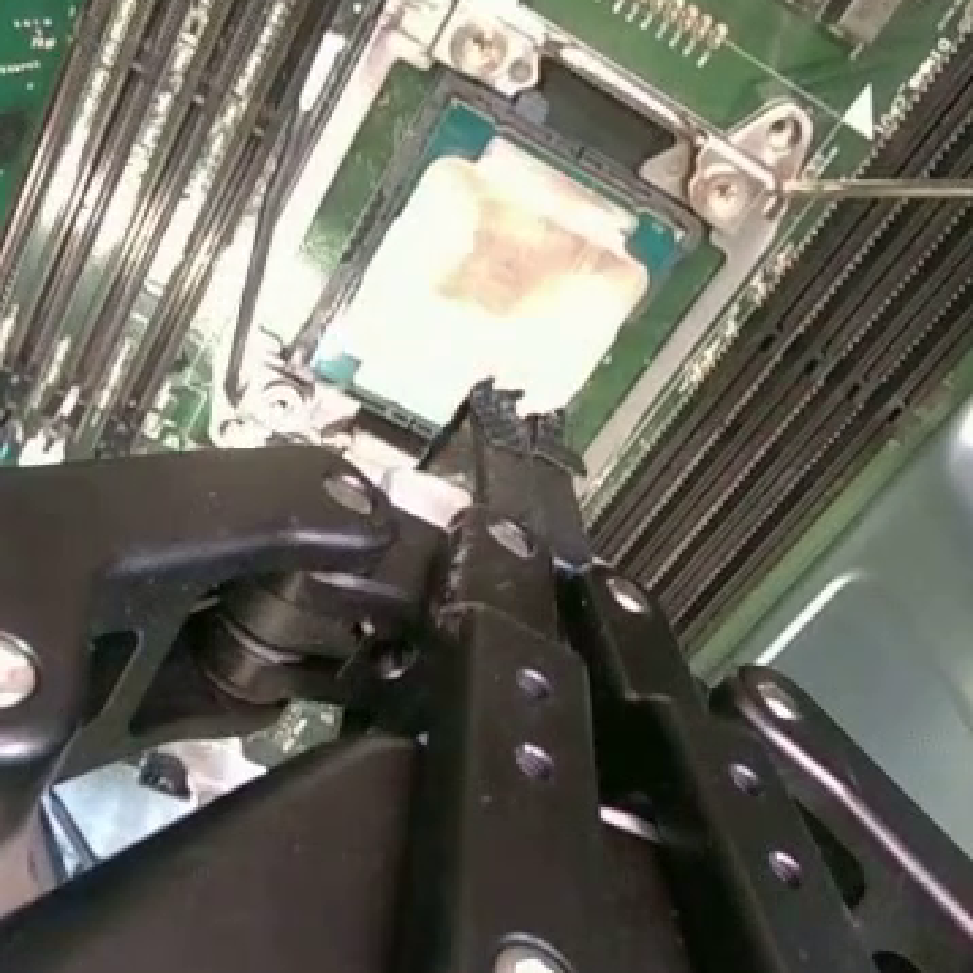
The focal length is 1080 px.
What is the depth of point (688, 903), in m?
0.084
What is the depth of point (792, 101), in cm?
17.2
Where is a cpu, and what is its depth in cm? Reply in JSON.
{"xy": [498, 264], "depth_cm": 17.9}
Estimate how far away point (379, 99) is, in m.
0.171
